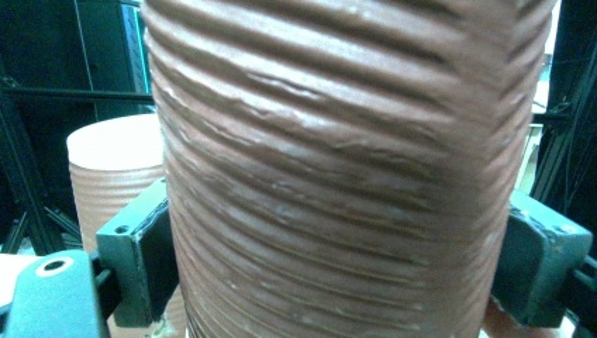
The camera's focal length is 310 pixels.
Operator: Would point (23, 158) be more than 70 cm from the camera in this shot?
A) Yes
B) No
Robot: A)
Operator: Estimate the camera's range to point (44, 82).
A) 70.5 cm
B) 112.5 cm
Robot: B)
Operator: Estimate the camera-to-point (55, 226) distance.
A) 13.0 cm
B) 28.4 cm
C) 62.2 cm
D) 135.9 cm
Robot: D)
